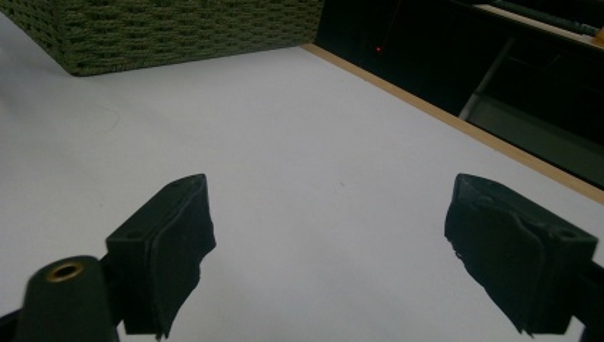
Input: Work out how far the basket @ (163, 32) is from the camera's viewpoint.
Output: ~13.1 in
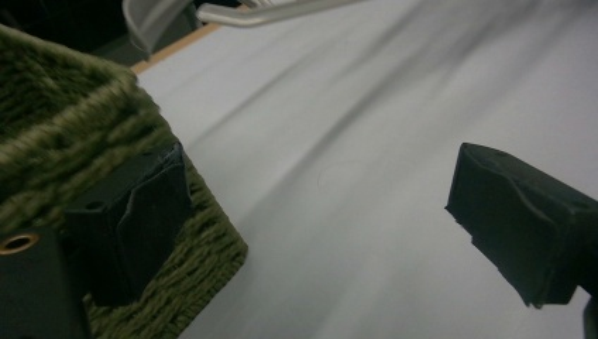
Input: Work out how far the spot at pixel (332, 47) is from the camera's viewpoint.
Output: ~13.8 in
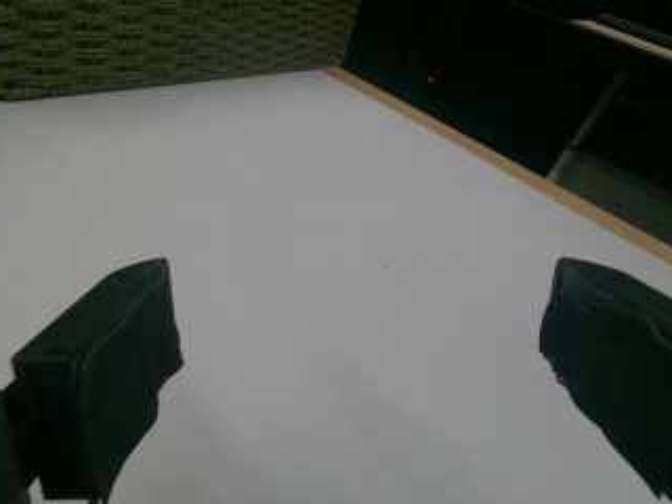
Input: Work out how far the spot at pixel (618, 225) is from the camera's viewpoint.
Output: ~18.0 in
